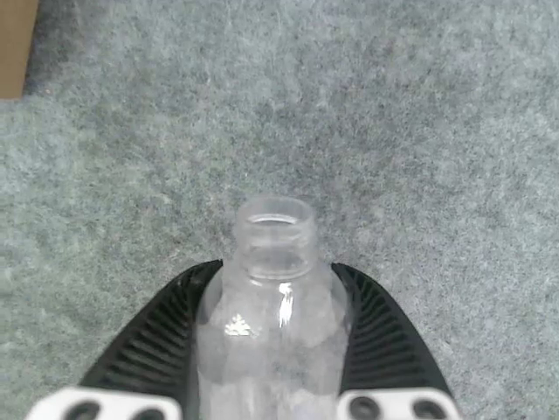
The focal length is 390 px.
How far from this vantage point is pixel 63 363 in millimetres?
174

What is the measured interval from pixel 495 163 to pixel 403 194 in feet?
0.170

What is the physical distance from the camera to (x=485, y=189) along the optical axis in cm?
20.2

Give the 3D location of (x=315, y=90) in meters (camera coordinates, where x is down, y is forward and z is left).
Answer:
(-0.053, 0.175, -0.013)

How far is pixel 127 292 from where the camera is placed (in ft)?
0.574

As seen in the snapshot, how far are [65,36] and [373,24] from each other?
0.127 m

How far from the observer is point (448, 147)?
0.635 feet

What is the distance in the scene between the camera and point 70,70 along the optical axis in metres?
0.156

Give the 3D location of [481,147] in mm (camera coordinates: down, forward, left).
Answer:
(-32, 197, -97)

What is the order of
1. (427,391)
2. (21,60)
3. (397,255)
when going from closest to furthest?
1. (427,391)
2. (21,60)
3. (397,255)

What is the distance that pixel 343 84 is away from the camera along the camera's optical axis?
178 mm

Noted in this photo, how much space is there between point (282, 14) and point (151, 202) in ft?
0.320

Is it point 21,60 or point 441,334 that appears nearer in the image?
point 21,60

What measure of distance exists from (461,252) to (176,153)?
15.0cm

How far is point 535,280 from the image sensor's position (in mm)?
218

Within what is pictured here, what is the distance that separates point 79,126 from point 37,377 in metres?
0.111

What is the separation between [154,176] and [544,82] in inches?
7.72

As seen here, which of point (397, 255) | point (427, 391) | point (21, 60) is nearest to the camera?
point (427, 391)

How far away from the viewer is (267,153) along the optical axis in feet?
0.576

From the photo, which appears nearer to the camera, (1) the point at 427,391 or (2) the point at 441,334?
(1) the point at 427,391

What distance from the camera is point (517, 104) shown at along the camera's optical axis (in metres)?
0.198

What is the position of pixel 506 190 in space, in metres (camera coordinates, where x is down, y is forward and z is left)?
(-0.011, 0.205, -0.113)

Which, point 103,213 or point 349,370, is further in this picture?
point 103,213
